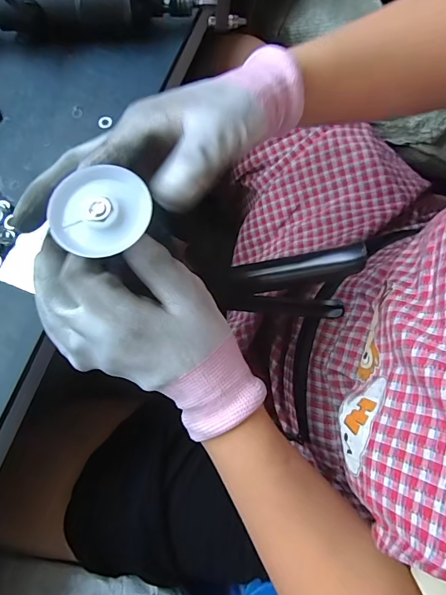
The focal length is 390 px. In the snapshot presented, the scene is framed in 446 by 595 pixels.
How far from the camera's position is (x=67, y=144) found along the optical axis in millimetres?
322

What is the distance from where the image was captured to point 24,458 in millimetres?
353

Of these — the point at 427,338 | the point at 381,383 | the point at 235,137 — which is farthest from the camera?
the point at 381,383

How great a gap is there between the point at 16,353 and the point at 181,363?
0.142m

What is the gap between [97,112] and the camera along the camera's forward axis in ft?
1.099

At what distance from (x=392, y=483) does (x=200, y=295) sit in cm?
13.9

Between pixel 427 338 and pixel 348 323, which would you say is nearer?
pixel 427 338

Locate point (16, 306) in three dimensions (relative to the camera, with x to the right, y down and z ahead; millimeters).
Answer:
(-158, 7, 283)

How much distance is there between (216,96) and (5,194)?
20.7 centimetres

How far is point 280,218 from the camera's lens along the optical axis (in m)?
0.443

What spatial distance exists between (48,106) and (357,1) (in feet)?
1.299

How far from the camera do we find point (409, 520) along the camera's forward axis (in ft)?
0.650

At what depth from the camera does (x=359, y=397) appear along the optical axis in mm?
261

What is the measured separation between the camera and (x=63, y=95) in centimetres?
33.6

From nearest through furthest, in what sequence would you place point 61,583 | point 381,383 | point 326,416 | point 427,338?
point 427,338 < point 381,383 < point 326,416 < point 61,583

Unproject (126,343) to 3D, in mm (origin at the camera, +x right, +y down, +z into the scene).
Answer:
(-53, 25, 208)

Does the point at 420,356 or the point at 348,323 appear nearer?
the point at 420,356

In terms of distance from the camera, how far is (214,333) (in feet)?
0.749

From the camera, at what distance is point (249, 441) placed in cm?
24.2

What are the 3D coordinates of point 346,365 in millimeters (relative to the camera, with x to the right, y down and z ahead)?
(94, 52, 315)

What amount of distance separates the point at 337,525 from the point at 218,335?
13.6 cm

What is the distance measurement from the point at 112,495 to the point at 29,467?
0.082 m

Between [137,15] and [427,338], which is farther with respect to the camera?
[137,15]
